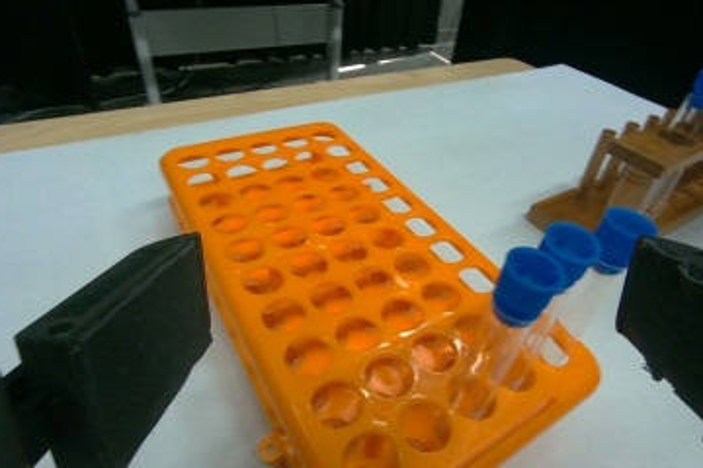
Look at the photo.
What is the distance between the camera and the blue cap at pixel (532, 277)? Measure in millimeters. 119 millimeters
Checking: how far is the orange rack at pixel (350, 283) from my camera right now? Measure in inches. 7.7 inches
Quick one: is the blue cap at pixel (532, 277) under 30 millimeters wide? Yes
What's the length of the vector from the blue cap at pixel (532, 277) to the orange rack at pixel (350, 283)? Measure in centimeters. 9.5 centimeters
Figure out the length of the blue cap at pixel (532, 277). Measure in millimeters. 23 millimeters
